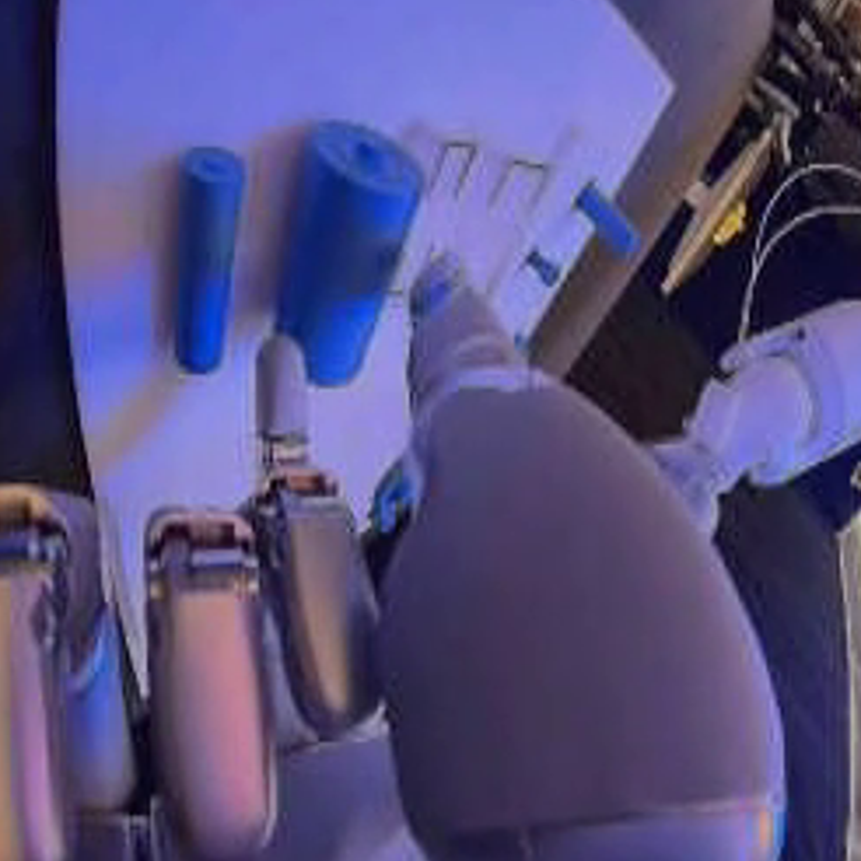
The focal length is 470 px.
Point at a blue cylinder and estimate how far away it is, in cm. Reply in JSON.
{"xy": [358, 190], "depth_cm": 10.8}
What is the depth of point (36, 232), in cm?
8.2
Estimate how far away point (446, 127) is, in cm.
15.5
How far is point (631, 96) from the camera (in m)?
0.240
